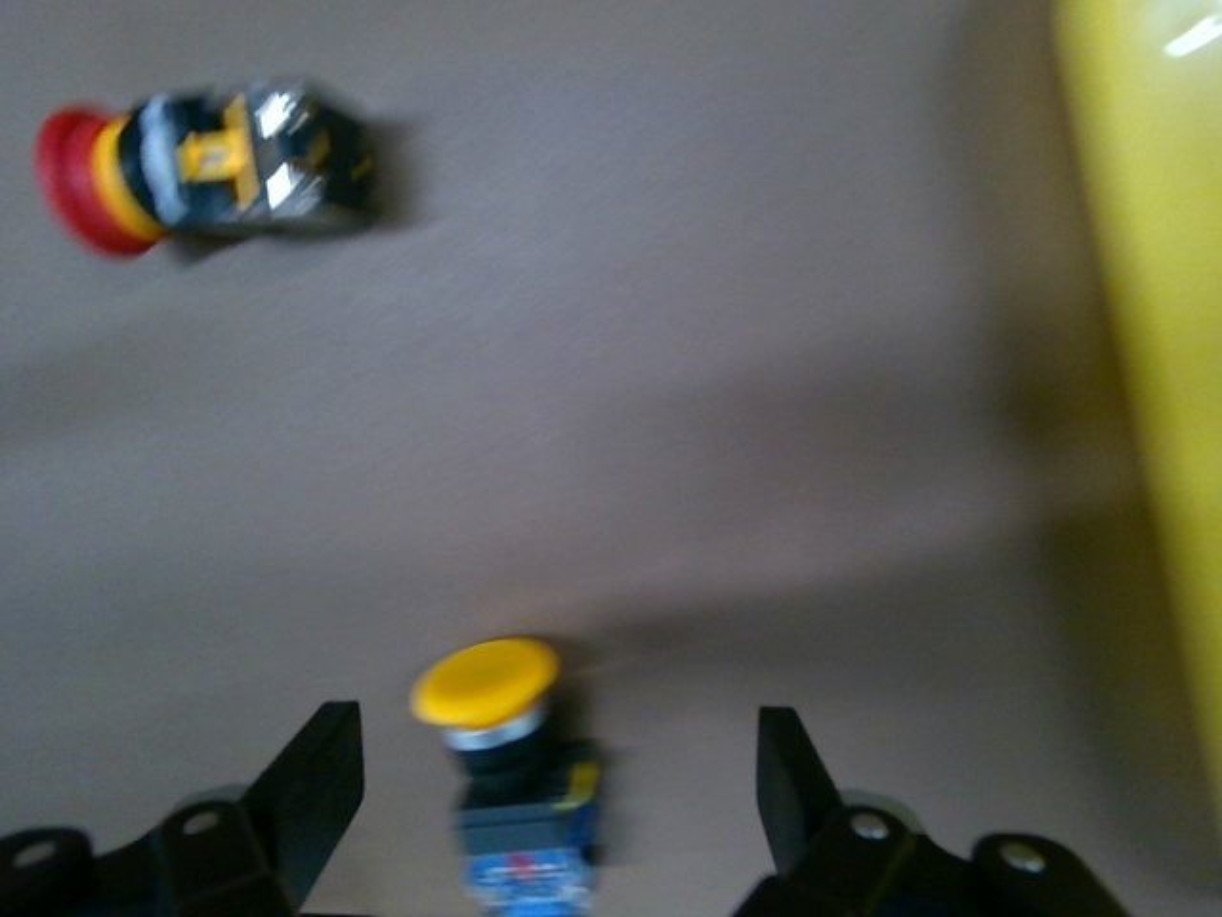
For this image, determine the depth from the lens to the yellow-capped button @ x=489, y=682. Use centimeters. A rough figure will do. 21
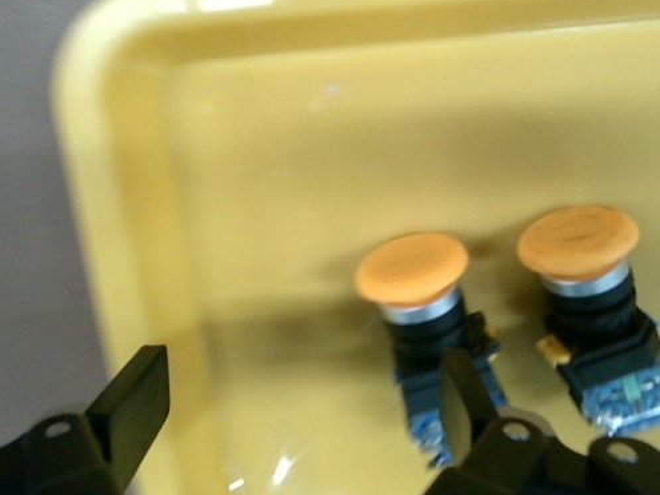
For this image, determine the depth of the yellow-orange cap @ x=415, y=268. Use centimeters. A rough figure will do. 18
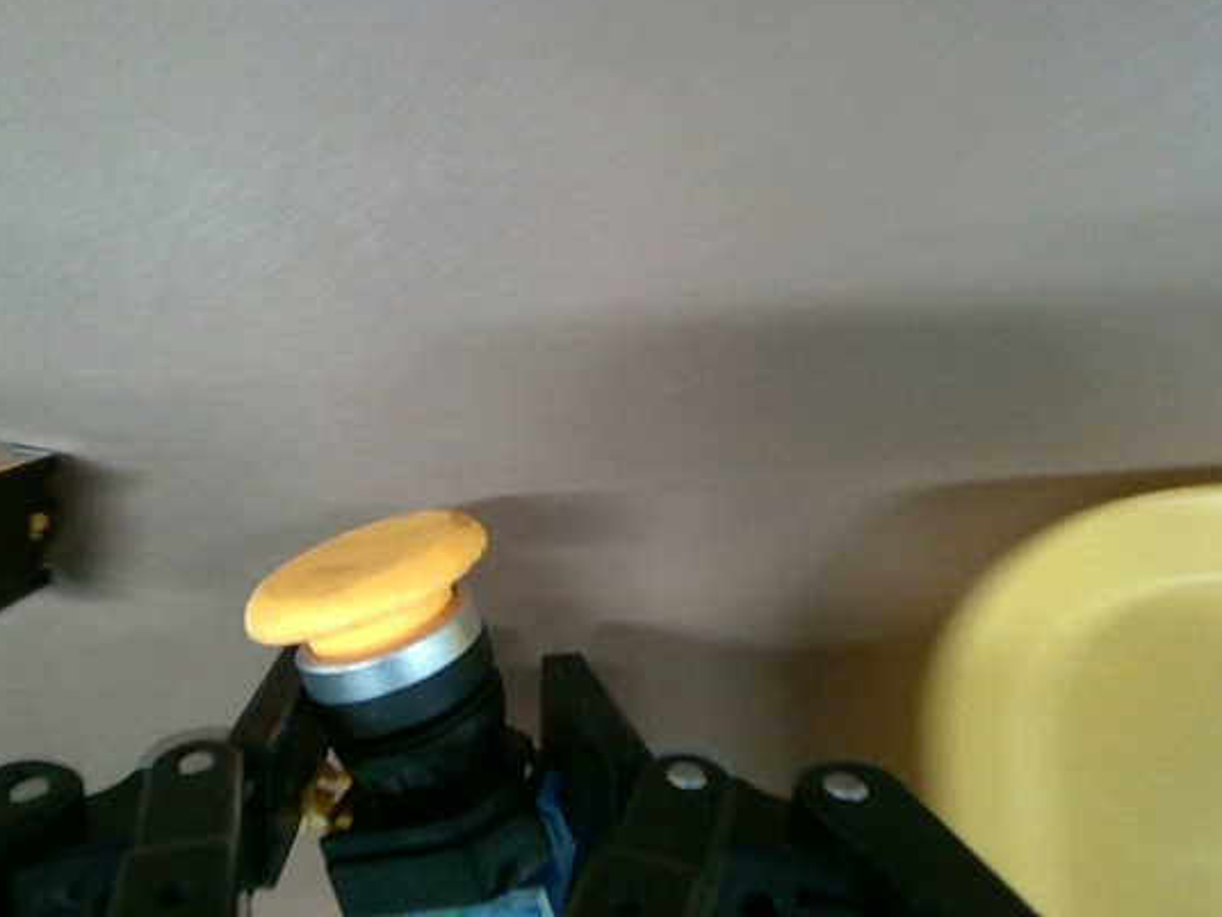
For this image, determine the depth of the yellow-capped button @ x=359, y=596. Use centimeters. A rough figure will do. 13
